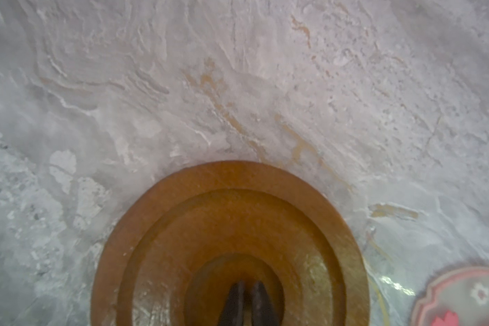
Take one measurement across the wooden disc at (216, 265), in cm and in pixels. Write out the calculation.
Physical size ≈ 10.4 cm
Opposite edges: (98, 265), (363, 265)
Size in the image = 363 − 98 = 265 px
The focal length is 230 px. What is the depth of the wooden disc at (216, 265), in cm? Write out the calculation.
Distance from the camera = focal length × physical size ÷ size in the image = 230 × 10.4 ÷ 265 = 9.0 cm
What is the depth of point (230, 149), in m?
0.103
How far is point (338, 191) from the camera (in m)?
0.106
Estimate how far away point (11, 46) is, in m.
0.099
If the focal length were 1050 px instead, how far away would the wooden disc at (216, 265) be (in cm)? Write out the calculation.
Distance from the camera = focal length × physical size ÷ size in the image = 1050 × 10.4 ÷ 265 = 41.2 cm
